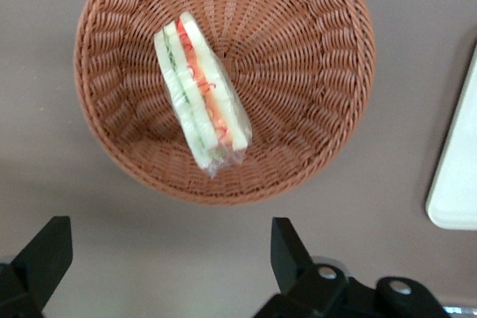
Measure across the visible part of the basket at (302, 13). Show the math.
True span ≈ 28.7 cm
Edges: (74, 58), (375, 58)
Apparent span = 375 − 74 = 301 px
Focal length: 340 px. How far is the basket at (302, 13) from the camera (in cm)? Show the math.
Depth = focal length × true span / apparent span = 340 × 28.7 / 301 = 32.4 cm
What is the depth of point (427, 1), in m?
0.352
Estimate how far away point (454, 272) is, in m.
0.476
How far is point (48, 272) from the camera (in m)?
0.126
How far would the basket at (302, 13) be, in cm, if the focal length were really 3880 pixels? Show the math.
Depth = focal length × true span / apparent span = 3880 × 28.7 / 301 = 370.0 cm
